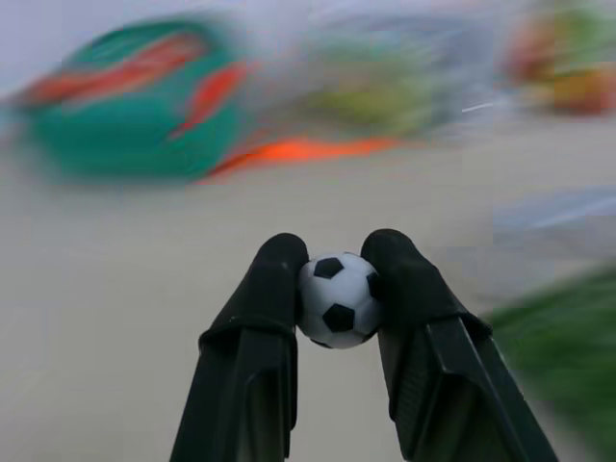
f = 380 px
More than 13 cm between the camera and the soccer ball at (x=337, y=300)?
No
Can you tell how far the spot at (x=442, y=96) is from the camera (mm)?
424 mm
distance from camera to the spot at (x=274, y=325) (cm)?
6.1 cm
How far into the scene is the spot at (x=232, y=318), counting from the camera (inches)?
2.5 in
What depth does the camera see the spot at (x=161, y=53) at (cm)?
50.2 cm
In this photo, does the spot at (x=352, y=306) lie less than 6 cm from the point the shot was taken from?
No
